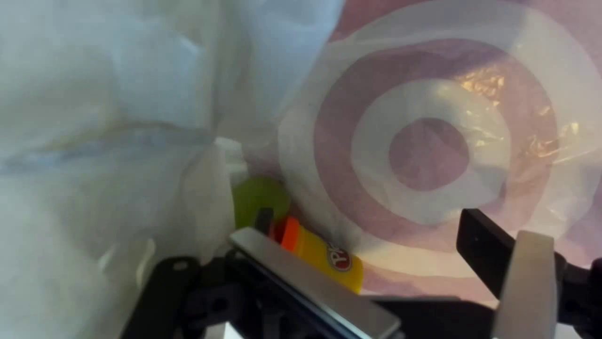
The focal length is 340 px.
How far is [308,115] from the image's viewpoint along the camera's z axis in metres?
0.200

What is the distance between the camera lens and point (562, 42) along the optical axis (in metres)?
0.158

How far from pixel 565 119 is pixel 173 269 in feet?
0.625

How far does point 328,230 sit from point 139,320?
0.161 metres

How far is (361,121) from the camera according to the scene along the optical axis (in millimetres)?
196

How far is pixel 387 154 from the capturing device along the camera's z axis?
0.202 metres

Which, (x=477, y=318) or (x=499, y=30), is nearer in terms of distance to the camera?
(x=477, y=318)

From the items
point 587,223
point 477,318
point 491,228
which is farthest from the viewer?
point 587,223

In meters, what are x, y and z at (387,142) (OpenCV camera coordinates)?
(0.049, -0.017, 0.199)

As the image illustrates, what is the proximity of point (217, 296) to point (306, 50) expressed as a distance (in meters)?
0.126

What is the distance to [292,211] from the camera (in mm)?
231

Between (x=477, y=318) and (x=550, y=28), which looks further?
(x=550, y=28)

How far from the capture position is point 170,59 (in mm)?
143

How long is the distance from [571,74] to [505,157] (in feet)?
0.159

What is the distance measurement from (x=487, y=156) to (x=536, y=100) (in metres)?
0.036

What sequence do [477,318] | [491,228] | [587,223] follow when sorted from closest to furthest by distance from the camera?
[477,318] < [491,228] < [587,223]

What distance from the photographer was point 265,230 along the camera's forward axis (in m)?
0.130

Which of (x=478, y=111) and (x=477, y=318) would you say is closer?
(x=477, y=318)

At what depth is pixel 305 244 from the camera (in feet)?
0.666

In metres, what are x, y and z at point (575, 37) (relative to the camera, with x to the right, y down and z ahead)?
(0.123, -0.060, 0.155)

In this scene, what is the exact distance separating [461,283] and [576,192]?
0.087 meters

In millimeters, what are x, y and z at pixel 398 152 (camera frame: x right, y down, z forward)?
(56, -11, 201)

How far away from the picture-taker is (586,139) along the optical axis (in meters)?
0.173
